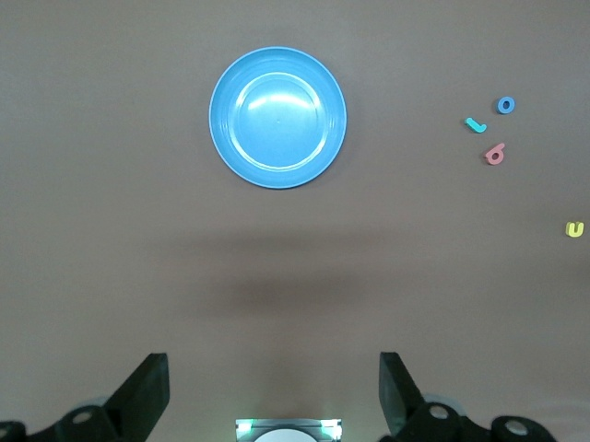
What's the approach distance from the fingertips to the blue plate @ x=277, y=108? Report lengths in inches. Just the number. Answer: 15.2
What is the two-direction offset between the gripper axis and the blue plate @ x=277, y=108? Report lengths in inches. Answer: left by 0.8, then up by 8.0
